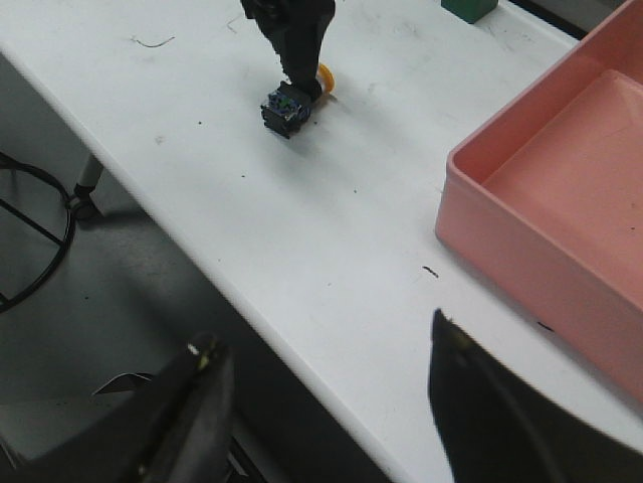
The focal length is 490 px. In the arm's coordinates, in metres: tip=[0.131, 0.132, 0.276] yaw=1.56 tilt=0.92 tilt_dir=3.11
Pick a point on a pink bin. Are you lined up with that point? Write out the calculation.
Pink bin: at (541, 208)
Spot straight below the gripper: (323, 481)
Error right in the image: about 0.200 m
Error up in the image: about 0.215 m
Image right, in the arm's axes = (cos(yaw), sin(yaw)) = (cos(1.56), sin(1.56)) = (0.011, 1.000)
Image up, in the arm's axes = (-sin(yaw), cos(yaw)) = (-1.000, 0.011)
Move = error right * image right + error up * image up = 0.200 * (0.011, 1.000) + 0.215 * (-1.000, 0.011) = (-0.213, 0.202) m
Target = tip + move = (0.131, 0.132) + (-0.213, 0.202) = (-0.082, 0.334) m
Distance to move = sqrt((-0.213)^2 + 0.202^2) = 0.294 m
Lined up (within 0.02 m)? 0.294 >= 0.02, so no
